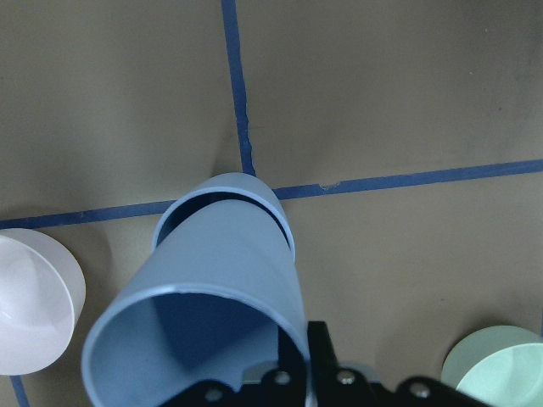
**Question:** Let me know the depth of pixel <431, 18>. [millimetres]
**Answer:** 279mm

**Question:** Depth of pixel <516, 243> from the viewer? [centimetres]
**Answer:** 32.3cm

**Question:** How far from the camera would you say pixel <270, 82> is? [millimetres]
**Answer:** 291mm

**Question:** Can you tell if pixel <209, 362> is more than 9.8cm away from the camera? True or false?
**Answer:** True

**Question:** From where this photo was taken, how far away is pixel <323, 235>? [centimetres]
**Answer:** 32.2cm

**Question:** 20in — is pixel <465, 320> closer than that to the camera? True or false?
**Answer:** True

